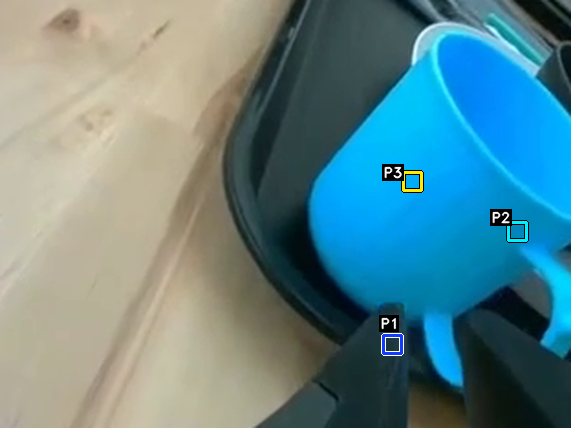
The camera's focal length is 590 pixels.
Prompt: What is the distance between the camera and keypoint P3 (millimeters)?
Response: About 191 mm.

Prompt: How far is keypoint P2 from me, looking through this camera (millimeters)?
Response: About 180 mm.

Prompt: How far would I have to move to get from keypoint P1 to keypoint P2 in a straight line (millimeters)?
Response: About 112 mm.

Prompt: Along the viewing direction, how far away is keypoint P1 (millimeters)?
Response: About 85 mm.

